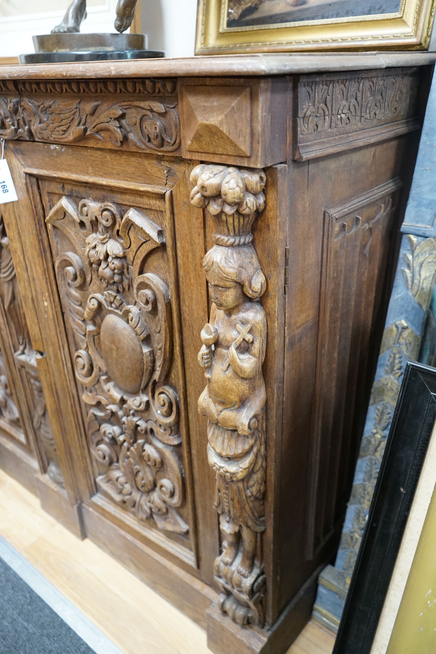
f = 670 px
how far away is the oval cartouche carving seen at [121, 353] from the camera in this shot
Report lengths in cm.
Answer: 112.2
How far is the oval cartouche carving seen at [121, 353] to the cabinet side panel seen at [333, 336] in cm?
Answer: 35.1
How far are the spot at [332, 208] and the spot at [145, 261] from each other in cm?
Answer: 29.1
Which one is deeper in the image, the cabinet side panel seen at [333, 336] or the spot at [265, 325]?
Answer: cabinet side panel seen at [333, 336]
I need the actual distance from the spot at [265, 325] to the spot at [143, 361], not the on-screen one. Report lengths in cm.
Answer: 26.7
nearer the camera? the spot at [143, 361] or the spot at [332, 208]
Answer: spot at [332, 208]
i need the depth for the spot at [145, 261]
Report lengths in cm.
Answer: 102.3
